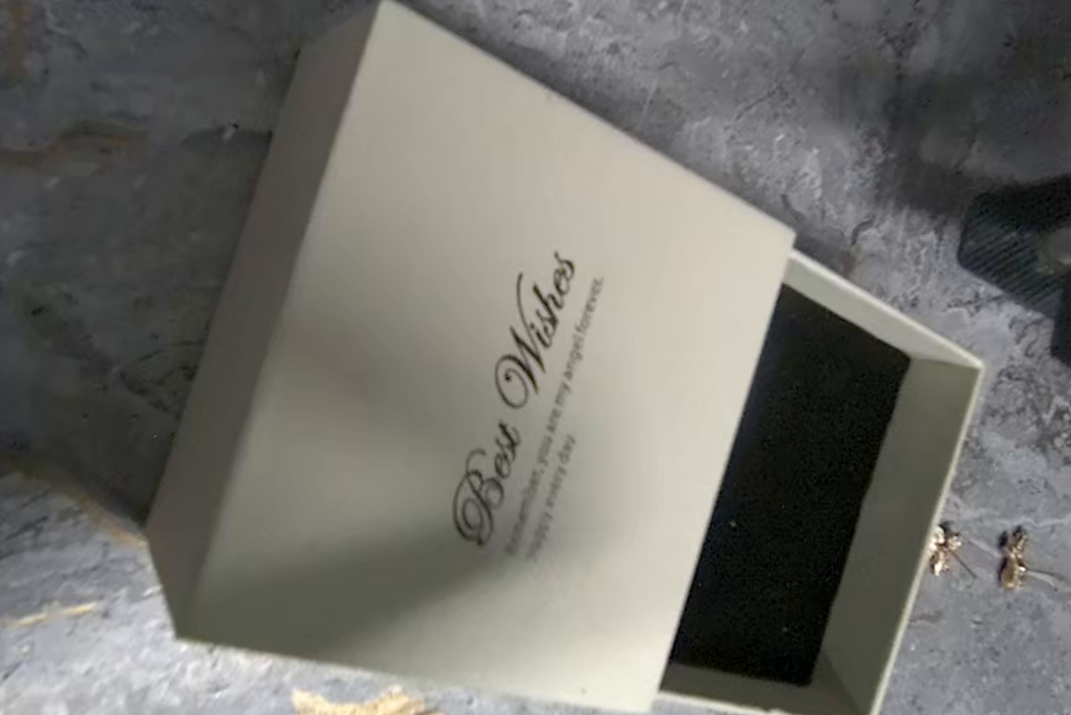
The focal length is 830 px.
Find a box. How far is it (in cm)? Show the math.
Position in the image: (564, 447)
Opposite edges: (489, 688), (662, 157)
Size in the image = √((662 - 489)² + (688 - 157)²) = 558 px
Actual size ≈ 7.8 cm
Depth = focal length × actual size / size in the image = 830 × 7.8 / 558 = 11.6 cm
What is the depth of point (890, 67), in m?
0.19
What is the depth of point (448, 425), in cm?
11.4
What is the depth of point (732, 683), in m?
0.16
